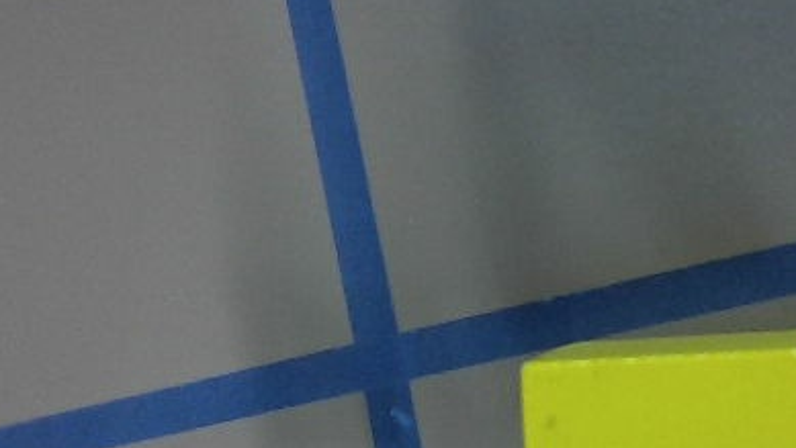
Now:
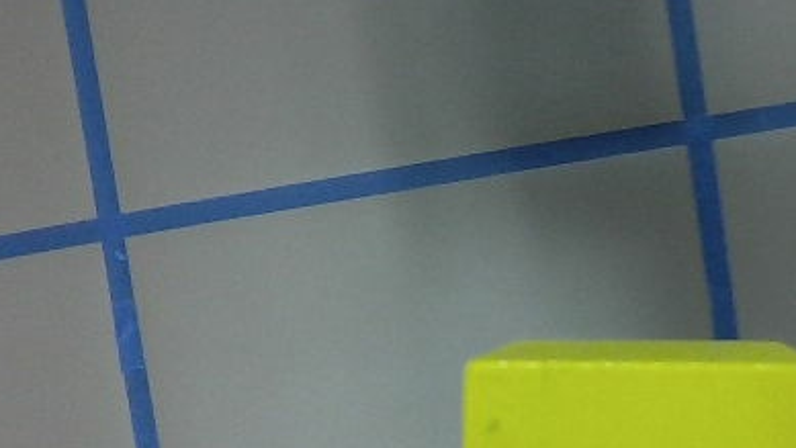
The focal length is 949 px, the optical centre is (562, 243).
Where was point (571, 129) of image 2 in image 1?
out of view
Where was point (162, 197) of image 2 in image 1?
[475, 296]
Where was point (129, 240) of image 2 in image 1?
[415, 384]
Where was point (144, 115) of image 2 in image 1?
[434, 140]
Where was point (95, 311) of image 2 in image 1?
out of view
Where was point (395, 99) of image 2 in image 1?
out of view
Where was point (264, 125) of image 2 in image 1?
[671, 141]
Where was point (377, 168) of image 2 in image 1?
out of view
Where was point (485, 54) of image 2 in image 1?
out of view
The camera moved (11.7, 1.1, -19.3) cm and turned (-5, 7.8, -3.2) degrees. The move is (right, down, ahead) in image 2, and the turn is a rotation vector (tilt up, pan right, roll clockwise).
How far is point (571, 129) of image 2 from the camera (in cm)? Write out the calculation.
In image 1: out of view, so can't triangulate
Depth ≈ 37.9 cm
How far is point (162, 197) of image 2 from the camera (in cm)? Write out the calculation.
In image 1: (475, 296)
Lens distortion: small
Corrected for the turn = (475, 296) rotated by (5, -7.8, 3.2) degrees = (342, 205)
Parallax in x = 342 - 162 = 180 px
Pixels from centre = 342 - 562 = -220 px
Depth = (focal length · move right - pixels from centre · move ahead) / parallax = (949 · 11.7 - (-220) · (-19.3)) / 180 = (11103.3 - 4246) / 180 = 6857.3 / 180 = 38.1 cm
